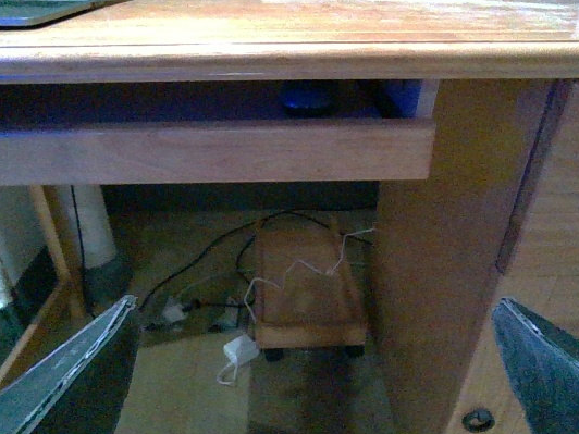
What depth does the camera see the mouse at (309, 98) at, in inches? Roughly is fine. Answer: 14 inches
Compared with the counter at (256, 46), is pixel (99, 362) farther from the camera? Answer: No
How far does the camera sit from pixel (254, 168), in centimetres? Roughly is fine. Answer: 36 centimetres
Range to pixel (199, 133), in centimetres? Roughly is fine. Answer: 35 centimetres
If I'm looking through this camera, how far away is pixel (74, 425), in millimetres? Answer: 73 millimetres
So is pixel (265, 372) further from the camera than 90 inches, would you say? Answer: No
